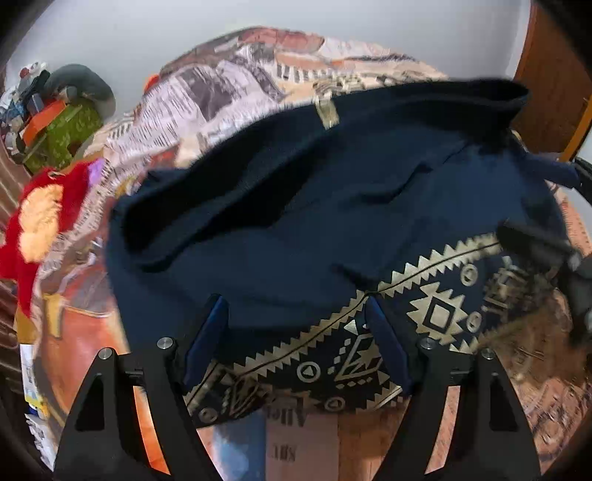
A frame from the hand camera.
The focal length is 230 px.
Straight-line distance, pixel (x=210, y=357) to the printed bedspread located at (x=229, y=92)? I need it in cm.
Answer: 37.4 centimeters
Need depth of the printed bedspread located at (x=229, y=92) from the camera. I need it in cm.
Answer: 30.6 centimeters
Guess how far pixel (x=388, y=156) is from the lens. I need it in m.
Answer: 0.146 meters
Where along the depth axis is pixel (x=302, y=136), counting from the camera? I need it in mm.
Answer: 164 millimeters
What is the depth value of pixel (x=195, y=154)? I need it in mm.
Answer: 218 millimeters
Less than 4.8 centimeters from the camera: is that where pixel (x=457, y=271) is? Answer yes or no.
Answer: no
